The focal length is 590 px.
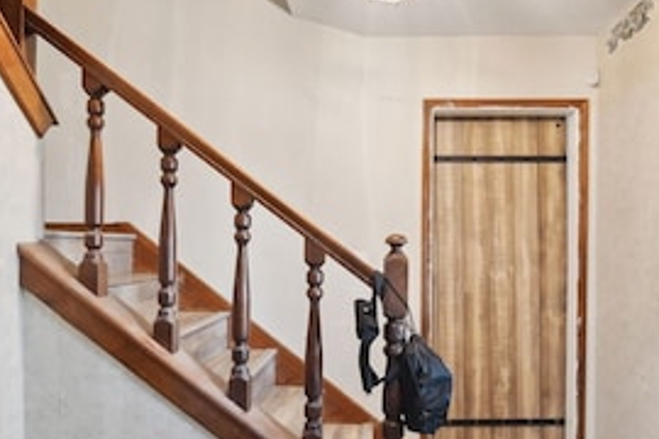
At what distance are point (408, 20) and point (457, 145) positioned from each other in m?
0.70

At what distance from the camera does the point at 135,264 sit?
3.04m

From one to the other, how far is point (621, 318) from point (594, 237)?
1.61ft

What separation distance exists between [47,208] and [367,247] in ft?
5.40

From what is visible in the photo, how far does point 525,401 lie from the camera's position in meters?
3.11

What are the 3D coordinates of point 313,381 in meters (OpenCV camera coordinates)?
(-0.04, 0.54, 1.94)

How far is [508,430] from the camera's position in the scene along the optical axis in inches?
122

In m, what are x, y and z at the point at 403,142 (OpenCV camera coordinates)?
(0.41, -0.39, 3.09)

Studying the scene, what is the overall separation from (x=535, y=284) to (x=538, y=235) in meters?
0.27

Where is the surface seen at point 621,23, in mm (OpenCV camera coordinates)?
(1368, -903, 2684)

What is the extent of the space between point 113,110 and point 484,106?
6.19 feet

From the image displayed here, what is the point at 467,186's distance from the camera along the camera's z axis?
3184 mm

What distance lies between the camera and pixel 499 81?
3.06m

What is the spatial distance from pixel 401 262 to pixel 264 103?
1464 millimetres

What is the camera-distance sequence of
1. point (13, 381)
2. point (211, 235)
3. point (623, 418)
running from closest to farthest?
1. point (13, 381)
2. point (623, 418)
3. point (211, 235)

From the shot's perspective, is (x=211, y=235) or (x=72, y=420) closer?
(x=72, y=420)

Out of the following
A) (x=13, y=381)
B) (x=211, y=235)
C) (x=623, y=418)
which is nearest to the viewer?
(x=13, y=381)

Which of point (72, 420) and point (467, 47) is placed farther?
point (467, 47)

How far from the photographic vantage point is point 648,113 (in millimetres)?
2397

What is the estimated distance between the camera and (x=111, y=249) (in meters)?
2.63

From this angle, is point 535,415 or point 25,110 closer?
point 25,110

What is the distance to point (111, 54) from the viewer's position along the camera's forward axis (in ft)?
10.2

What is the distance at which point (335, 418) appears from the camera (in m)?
2.95
